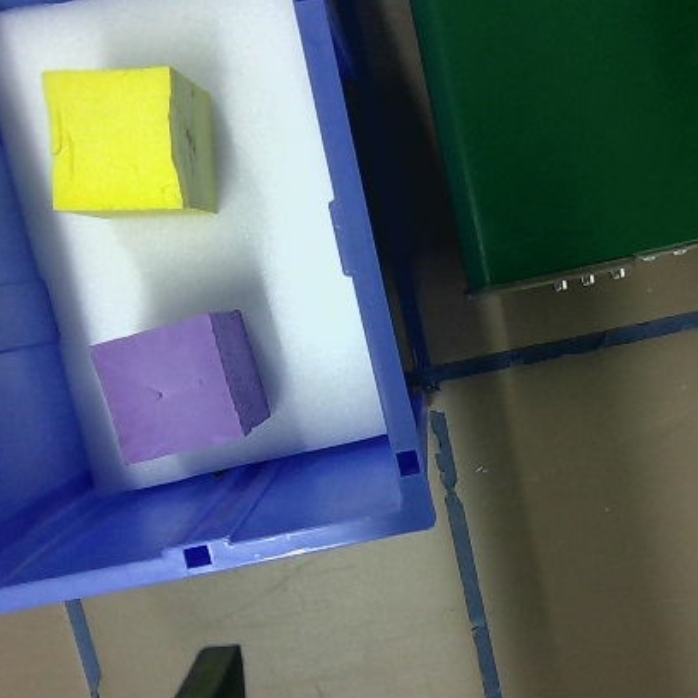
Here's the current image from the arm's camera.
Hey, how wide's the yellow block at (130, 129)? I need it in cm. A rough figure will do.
8 cm, roughly.
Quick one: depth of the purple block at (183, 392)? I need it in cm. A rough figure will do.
Depth: 37 cm.
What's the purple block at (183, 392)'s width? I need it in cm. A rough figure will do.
Around 7 cm across.
